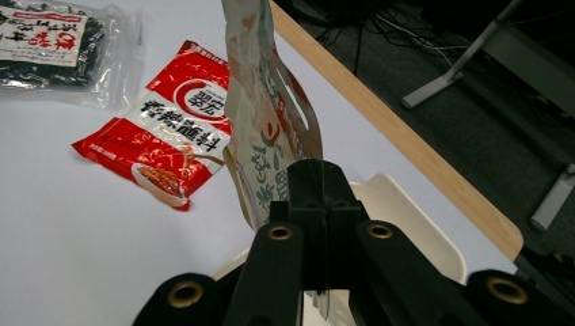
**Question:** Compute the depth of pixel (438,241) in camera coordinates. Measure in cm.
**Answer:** 27.8 centimeters

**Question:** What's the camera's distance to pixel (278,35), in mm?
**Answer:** 521 millimeters

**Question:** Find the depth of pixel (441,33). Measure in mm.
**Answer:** 1896 millimeters

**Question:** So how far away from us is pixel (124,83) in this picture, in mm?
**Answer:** 400 millimeters

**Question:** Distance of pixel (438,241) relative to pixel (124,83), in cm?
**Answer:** 42.6 centimeters

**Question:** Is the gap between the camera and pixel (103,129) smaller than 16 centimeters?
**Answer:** No

